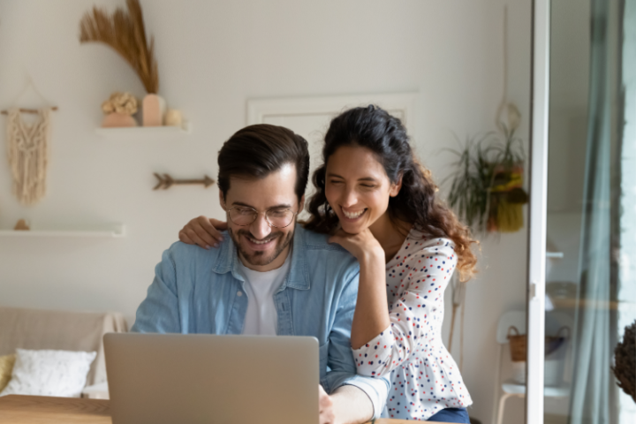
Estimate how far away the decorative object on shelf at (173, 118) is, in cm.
306.4
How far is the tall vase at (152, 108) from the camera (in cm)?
305.8
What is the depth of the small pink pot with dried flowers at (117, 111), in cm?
310.0
